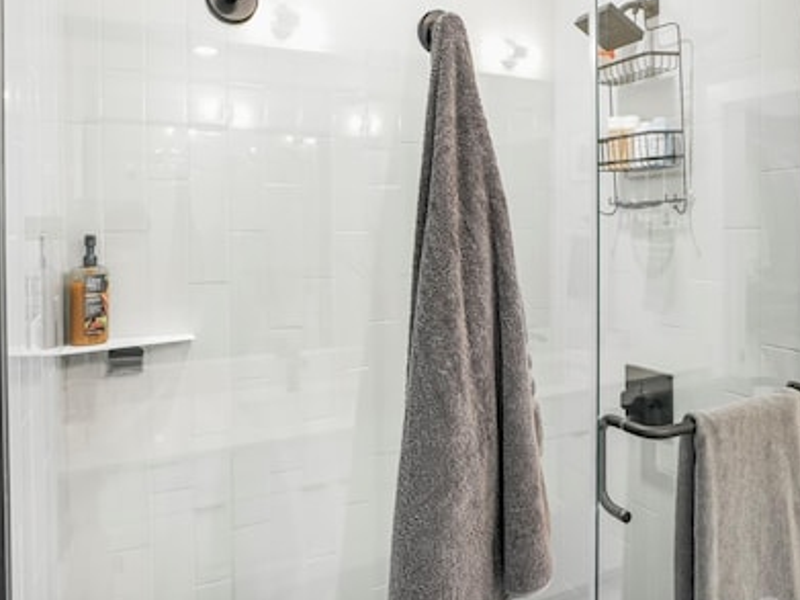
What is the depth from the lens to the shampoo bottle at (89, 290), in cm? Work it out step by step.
Opposite edges: (87, 234), (86, 345)
Actual size parallel to the image plane ≈ 16.8 cm
Apparent size = √((87 - 86)² + (345 - 234)²) = 111 px
Focal length ≈ 630 px
Depth = focal length · actual size / apparent size = 630 · 16.8 / 111 = 95.4 cm
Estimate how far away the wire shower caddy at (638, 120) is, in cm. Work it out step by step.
Opposite edges: (645, 0), (643, 210)
Actual size parallel to the image plane ≈ 35.3 cm
Apparent size = √((645 - 643)² + (210 - 0)²) = 210 px
Depth = focal length · actual size / apparent size = 630 · 35.3 / 210 = 105.9 cm
